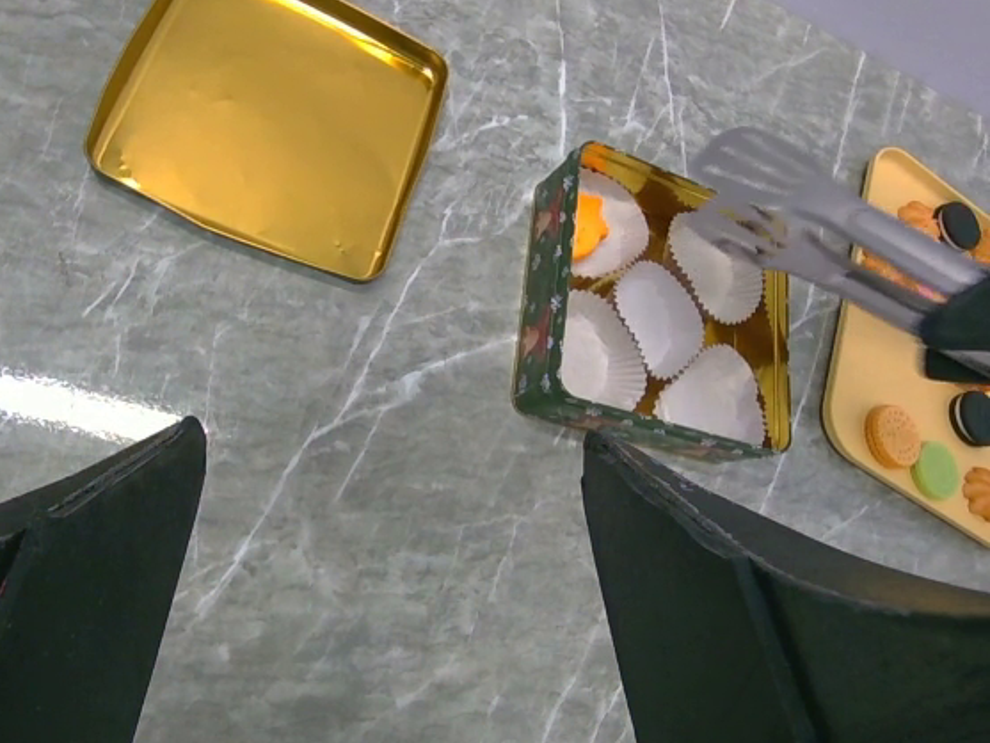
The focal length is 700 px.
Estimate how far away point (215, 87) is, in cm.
40.9
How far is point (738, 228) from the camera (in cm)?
38.9
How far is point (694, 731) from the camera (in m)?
0.090
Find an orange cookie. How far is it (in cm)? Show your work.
Pixel: (893, 439)
Opposite edges: (883, 406), (901, 466)
Span in the image = sqrt((901 - 883)**2 + (466 - 406)**2) = 63 px
Actual span ~ 4.6 cm
Depth = focal length * actual span / span in the image = 700 * 4.6 / 63 = 51.1 cm
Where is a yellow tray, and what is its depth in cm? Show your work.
Pixel: (265, 107)
Opposite edges: (130, 42), (413, 183)
Span in the image = sqrt((413 - 130)**2 + (183 - 42)**2) = 316 px
Actual span ~ 18.2 cm
Depth = focal length * actual span / span in the image = 700 * 18.2 / 316 = 40.3 cm
